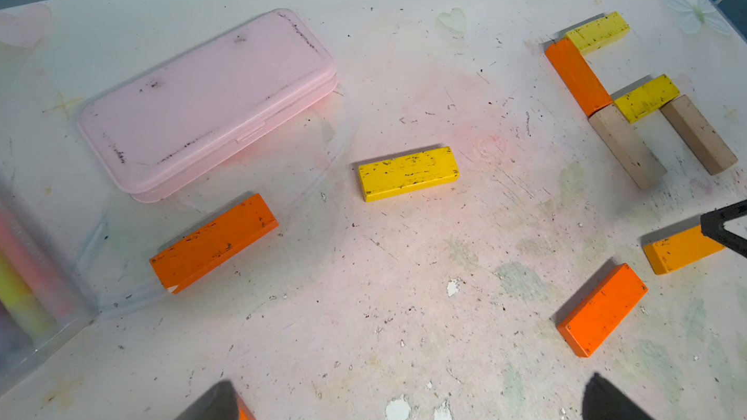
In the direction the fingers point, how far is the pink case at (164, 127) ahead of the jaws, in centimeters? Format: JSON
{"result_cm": 20.5}

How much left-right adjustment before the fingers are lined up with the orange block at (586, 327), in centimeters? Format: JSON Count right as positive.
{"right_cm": 14.8}

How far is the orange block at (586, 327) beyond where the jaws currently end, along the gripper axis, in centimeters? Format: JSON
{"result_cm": 15.0}

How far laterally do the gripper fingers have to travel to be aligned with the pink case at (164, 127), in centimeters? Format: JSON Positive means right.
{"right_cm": -19.4}

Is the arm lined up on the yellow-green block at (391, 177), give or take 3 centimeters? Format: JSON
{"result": false}

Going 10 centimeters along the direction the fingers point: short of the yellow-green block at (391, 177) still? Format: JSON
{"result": true}

